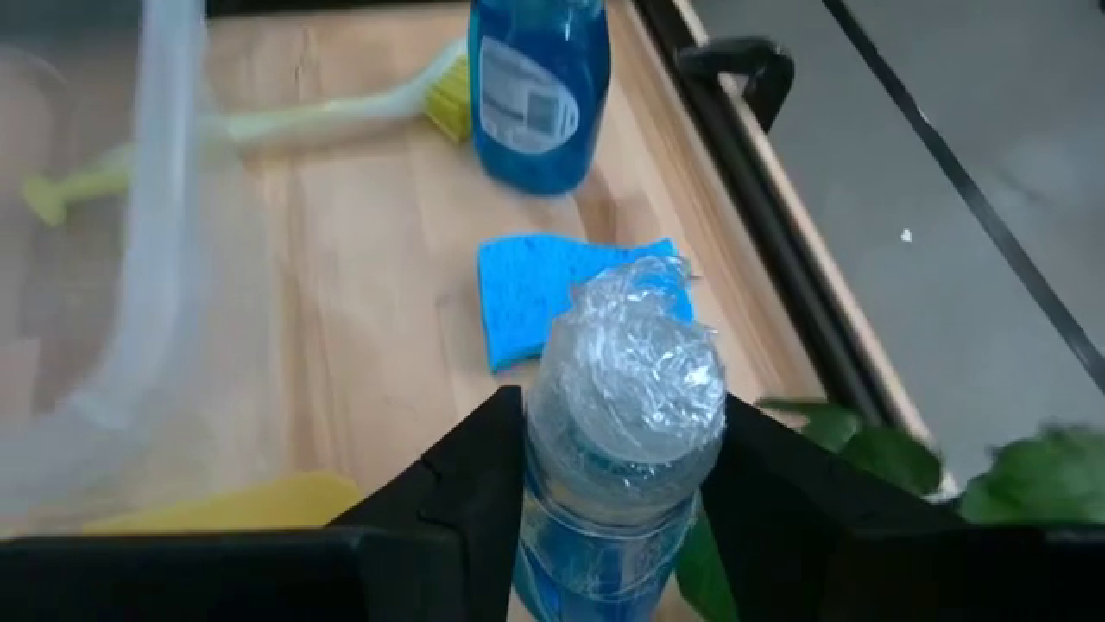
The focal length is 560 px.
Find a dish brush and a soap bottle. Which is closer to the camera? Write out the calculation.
Dish brush: at (432, 95), depth ≈ 32.8 cm
Soap bottle: at (539, 40), depth ≈ 24.4 cm
Compare the depths: 24.4 < 32.8
Closer to the camera: soap bottle
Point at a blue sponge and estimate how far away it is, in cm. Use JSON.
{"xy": [530, 266], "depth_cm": 28.2}
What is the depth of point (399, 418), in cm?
25.8
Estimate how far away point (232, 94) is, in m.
0.340
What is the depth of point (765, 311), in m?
0.304
